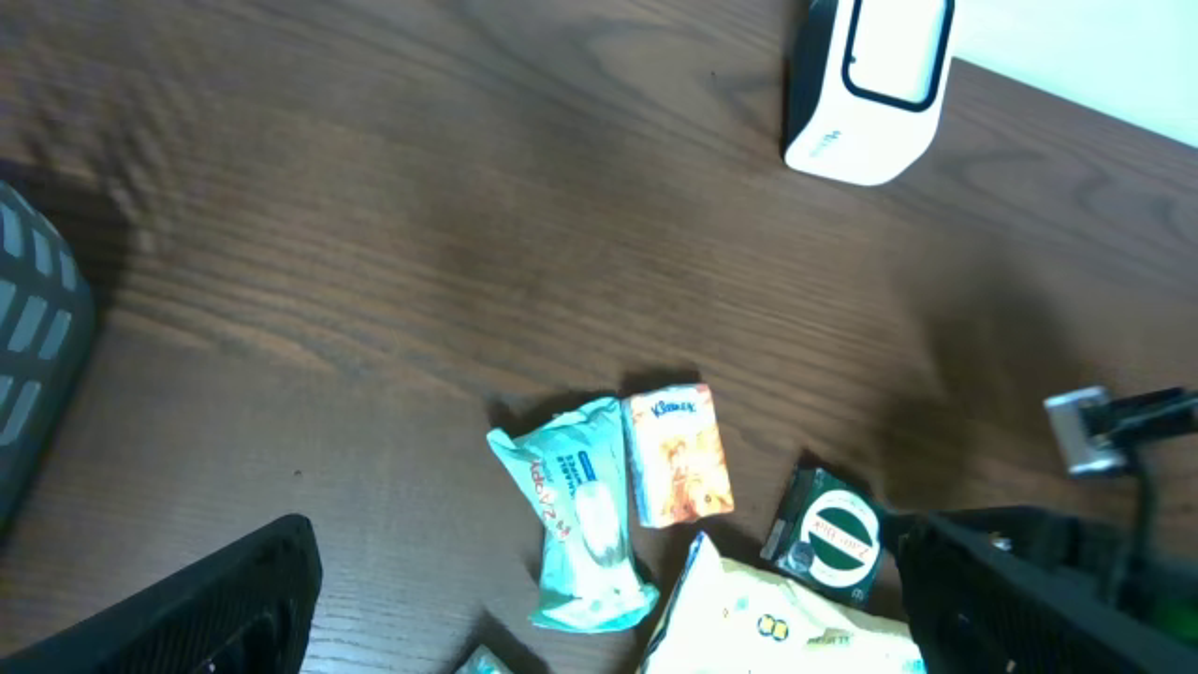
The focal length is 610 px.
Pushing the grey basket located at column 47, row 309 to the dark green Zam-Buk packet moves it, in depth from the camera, farther
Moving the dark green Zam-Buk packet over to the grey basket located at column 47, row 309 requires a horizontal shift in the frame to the left.
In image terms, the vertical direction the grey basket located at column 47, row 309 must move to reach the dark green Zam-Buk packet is down.
